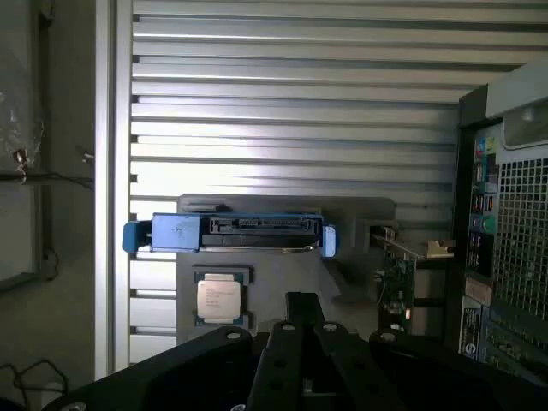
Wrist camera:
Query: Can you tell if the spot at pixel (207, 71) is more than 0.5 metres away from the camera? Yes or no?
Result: No
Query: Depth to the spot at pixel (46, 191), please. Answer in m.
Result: Approx. 1.169 metres
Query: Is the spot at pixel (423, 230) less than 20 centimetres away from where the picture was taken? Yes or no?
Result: No
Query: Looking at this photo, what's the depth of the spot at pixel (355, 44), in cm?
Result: Approx. 33.2 centimetres
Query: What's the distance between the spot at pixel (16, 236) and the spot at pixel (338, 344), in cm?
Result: Approx. 127.4 centimetres
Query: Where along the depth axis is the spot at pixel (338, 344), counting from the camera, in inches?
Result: Approx. 3.9 inches
